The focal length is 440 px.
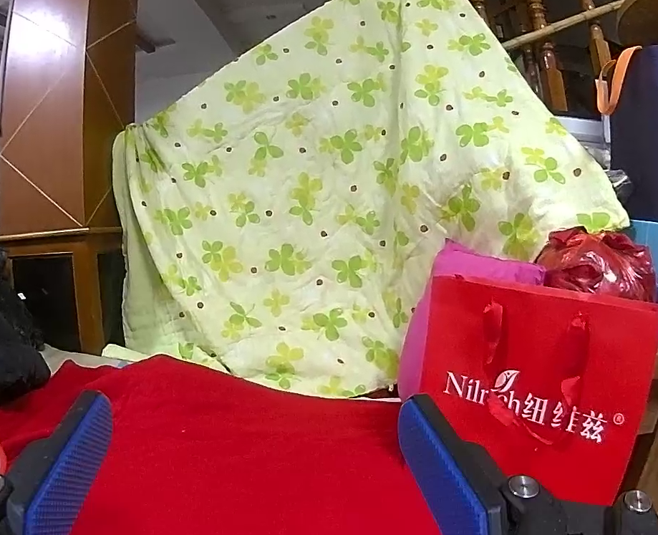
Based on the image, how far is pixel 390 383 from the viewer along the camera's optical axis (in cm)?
115.9

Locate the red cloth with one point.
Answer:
(245,521)

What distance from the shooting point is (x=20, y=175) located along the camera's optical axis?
45.97 inches

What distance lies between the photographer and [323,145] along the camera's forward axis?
4.320 feet

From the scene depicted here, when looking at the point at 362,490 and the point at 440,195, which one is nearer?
the point at 362,490

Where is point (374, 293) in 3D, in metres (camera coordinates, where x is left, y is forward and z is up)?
(-0.132, 1.282, -0.075)

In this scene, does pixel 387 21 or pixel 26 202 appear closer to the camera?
pixel 26 202

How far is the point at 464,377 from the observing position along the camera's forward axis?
60.8 centimetres

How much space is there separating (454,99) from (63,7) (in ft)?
4.23

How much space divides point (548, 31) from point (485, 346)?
4.342ft

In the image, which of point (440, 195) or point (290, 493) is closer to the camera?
point (290, 493)

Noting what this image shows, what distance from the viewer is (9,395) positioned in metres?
0.76

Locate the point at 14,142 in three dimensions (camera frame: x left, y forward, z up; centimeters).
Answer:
(103.4, 115.7, 43.6)

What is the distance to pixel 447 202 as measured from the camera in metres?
1.00

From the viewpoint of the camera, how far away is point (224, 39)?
3869 millimetres

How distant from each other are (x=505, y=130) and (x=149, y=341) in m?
1.21

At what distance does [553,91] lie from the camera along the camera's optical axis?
1.34 meters

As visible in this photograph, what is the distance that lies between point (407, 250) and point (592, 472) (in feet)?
2.51
